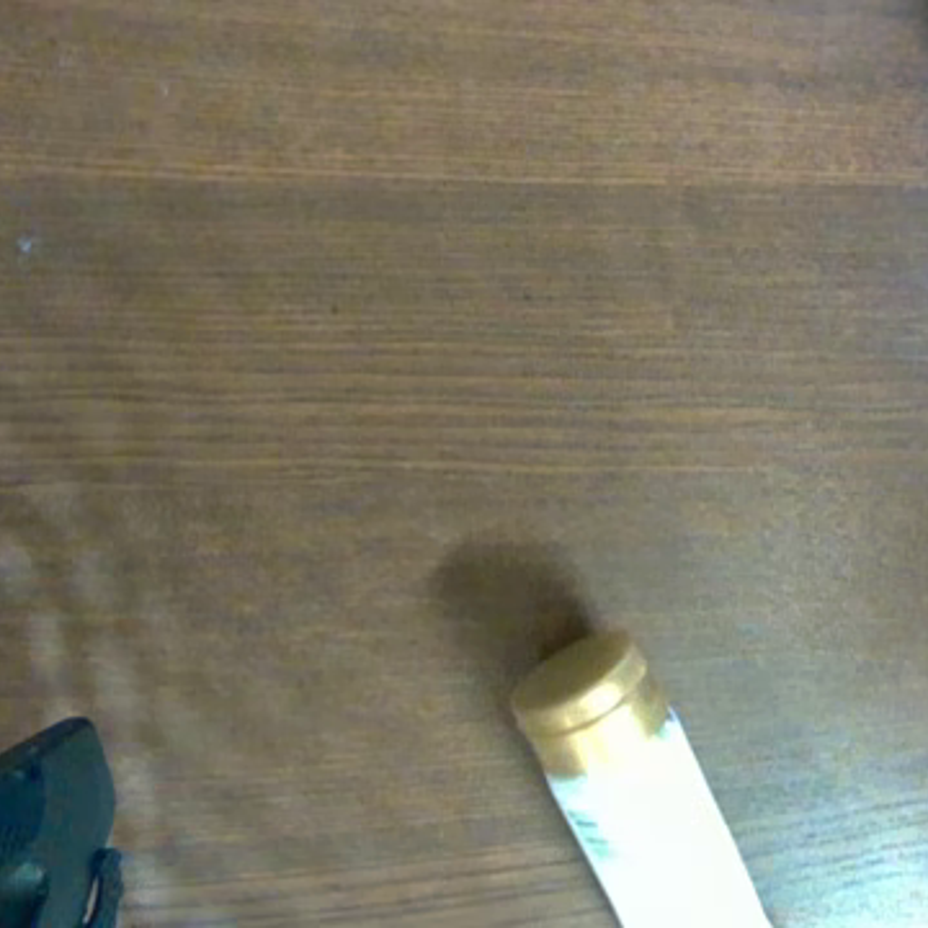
Looking at the gold cap, how wide is it?

43 millimetres.

